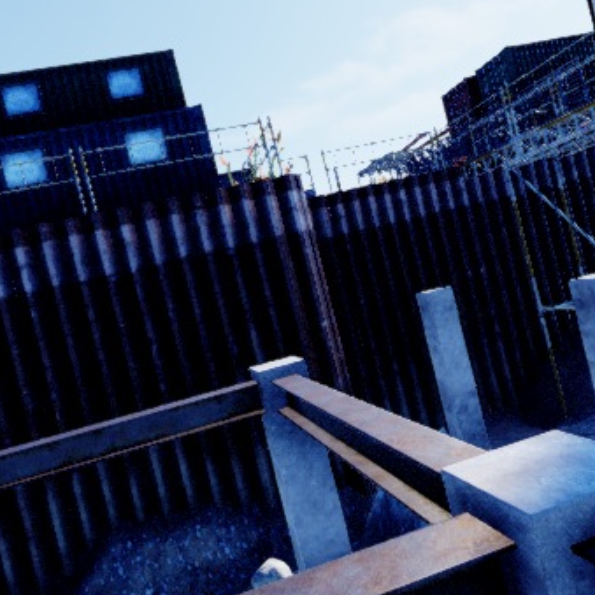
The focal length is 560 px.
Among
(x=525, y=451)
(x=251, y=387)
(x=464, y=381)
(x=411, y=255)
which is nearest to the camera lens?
(x=525, y=451)

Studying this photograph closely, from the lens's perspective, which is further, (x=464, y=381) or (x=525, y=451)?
(x=464, y=381)

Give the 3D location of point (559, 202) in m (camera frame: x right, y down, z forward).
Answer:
(8.30, -3.05, 18.36)

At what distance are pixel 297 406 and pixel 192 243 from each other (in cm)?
590

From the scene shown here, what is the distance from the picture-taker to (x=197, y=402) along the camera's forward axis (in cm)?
687

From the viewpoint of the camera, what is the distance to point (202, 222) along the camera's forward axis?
11307mm

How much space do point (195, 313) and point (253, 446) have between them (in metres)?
2.96

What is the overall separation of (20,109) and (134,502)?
11076mm

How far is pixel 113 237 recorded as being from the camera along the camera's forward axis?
1099 centimetres

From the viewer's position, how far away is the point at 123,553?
10.3 m

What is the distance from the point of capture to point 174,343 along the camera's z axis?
11114 mm

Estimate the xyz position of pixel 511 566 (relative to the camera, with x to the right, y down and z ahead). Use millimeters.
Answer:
(795, 1003, 2162)

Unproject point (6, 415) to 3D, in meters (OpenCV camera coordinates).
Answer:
(-5.48, 2.19, 10.29)

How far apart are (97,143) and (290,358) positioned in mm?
8796

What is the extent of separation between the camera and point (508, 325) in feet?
57.7

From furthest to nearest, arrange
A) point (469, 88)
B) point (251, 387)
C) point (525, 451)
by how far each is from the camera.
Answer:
point (469, 88), point (251, 387), point (525, 451)

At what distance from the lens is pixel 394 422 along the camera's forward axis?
13.0 ft

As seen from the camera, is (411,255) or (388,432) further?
(411,255)

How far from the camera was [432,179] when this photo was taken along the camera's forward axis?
56.4ft

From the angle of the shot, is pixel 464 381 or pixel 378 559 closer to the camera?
pixel 378 559

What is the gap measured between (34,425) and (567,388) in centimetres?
1457

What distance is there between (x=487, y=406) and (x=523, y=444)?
15.7 m

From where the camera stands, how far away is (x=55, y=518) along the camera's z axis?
1042cm
